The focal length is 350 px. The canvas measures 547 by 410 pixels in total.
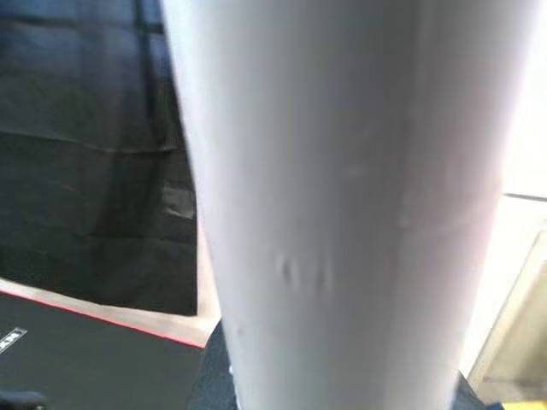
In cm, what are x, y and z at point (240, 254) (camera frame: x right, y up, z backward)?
(-0.6, -0.9, -5.8)

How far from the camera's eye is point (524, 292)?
32.08 inches

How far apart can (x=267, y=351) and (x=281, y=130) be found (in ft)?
0.13

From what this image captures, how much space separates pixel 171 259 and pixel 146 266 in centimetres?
6.9

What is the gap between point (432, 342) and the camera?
6.0cm

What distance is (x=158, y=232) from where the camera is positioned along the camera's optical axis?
2.555ft

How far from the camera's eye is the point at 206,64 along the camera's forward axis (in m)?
0.05

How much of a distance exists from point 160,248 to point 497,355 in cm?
91.5

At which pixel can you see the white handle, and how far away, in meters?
[316,206], 0.048 meters

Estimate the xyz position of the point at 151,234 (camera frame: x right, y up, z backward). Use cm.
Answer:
(-27.8, -7.3, -78.3)

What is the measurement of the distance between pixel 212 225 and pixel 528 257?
0.92 metres

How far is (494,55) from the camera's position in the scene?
51 mm

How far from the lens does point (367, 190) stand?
0.154 ft

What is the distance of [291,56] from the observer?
42 mm

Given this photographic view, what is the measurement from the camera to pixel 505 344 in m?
0.90
